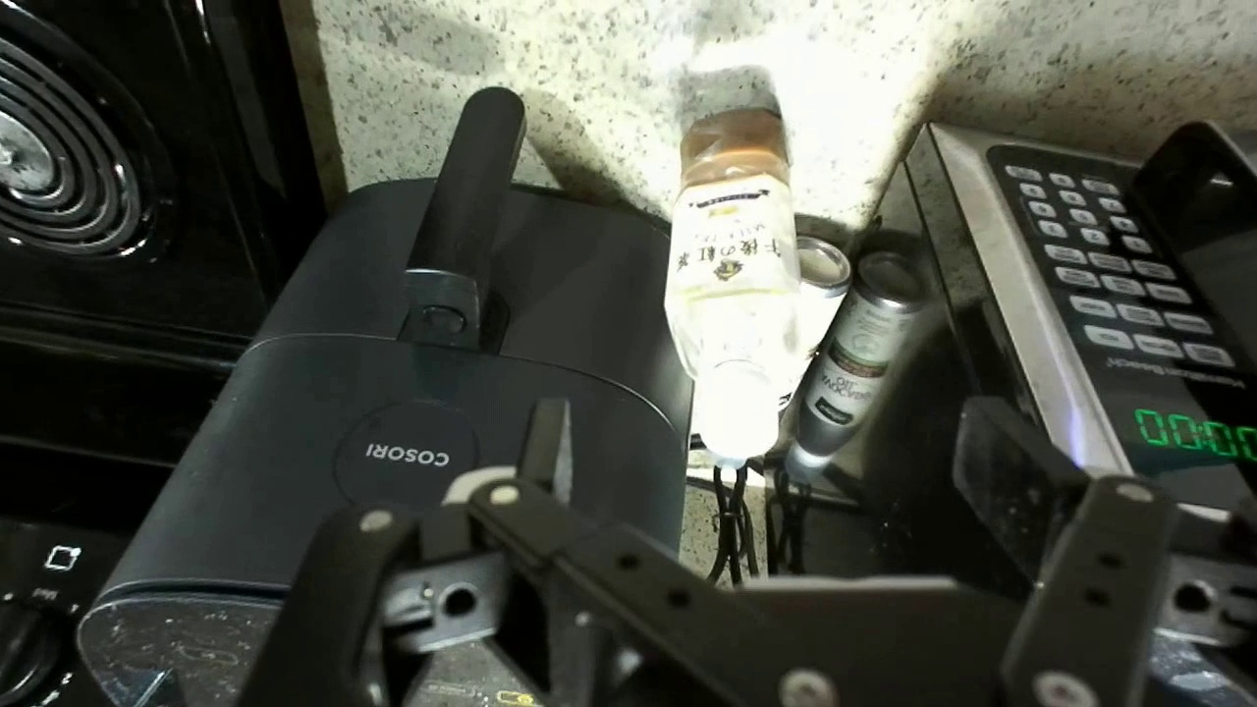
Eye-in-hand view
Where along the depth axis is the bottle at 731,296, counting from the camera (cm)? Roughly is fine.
30 cm
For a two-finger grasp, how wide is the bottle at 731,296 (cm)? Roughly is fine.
6 cm
